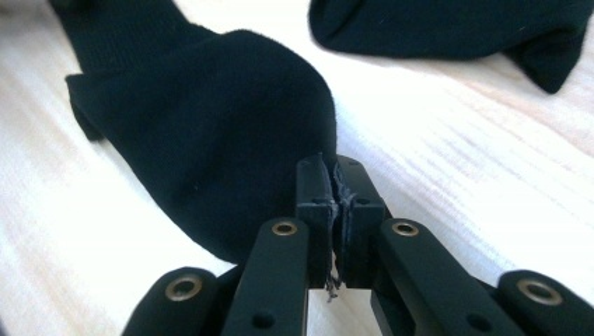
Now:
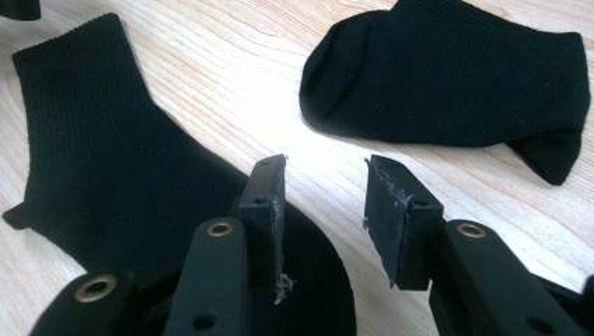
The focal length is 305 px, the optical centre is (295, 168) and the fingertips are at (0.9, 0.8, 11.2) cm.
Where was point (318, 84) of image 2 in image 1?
[326, 4]
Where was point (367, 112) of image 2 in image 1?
[372, 29]
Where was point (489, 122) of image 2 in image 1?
[489, 33]
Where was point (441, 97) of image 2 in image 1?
[445, 12]
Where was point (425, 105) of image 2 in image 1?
[429, 21]
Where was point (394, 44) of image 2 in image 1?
out of view
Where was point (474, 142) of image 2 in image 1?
[473, 53]
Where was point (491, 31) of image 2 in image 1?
out of view
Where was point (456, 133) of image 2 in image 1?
[456, 46]
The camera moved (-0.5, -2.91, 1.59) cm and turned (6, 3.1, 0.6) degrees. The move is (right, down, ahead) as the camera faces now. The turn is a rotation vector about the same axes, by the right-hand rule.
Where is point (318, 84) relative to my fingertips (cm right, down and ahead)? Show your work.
Same point in image 1: (326, 4)
Lens distortion: small
Corrected for the turn = (326, 4) rotated by (-6, -3.1, -0.6) degrees = (307, 43)
Disparity in y = 43 − 84 = -41 px
Pixels from centre = 43 − 168 = -125 px
Depth = (focal length × move down − pixels from centre × move ahead) / disparity = (305 × (-2.91) − (-125) × 1.59) / (-41) = (-887.55 − (-198.75)) / (-41) = -688.8 / (-41) = 16.8 cm
Right of the camera = (x − centre x) × depth / focal length = (318 − 295) × 16.8 / 305 = 1.3 cm
Down from the camera = (y − centre y) × depth / focal length = (84 − 168) × 16.8 / 305 = -4.6 cm
From the fingertips = (right, down, depth) − fingertips = (1.3, -4.6, 16.8) − (0.9, 0.8, 11.2) = (0.4, -5.4, 5.6) cm
Between the fingers? no
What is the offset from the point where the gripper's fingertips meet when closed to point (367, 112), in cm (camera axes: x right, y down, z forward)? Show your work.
Same point in image 1: (372, 29)
Lens distortion: small
Corrected for the turn = (372, 29) rotated by (-6, -3.1, -0.6) degrees = (351, 67)
Disparity in y = 67 − 112 = -45 px
Pixels from centre = 67 − 168 = -101 px
Depth = (focal length × move down − pixels from centre × move ahead) / disparity = (305 × (-2.91) − (-101) × 1.59) / (-45) = (-887.55 − (-160.59)) / (-45) = -726.96 / (-45) = 16.2 cm
Right of the camera = (x − centre x) × depth / focal length = (367 − 295) × 16.2 / 305 = 3.8 cm
Down from the camera = (y − centre y) × depth / focal length = (112 − 168) × 16.2 / 305 = -3.0 cm
From the fingertips = (right, down, depth) − fingertips = (3.8, -3.0, 16.2) − (0.9, 0.8, 11.2) = (2.9, -3.8, 5.0) cm
Between the fingers? no
